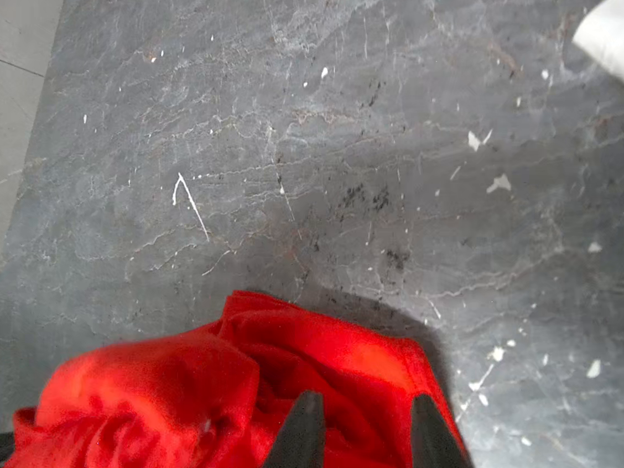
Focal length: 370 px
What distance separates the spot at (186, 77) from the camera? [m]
The depth is 0.335 m.

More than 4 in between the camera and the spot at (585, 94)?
yes

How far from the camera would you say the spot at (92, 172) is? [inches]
The spot at (92, 172) sits about 16.6 in away.

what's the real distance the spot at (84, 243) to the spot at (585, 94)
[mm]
Looks like 439 mm.

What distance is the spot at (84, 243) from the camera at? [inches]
The depth is 16.2 in.

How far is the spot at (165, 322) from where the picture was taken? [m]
About 0.315 m.

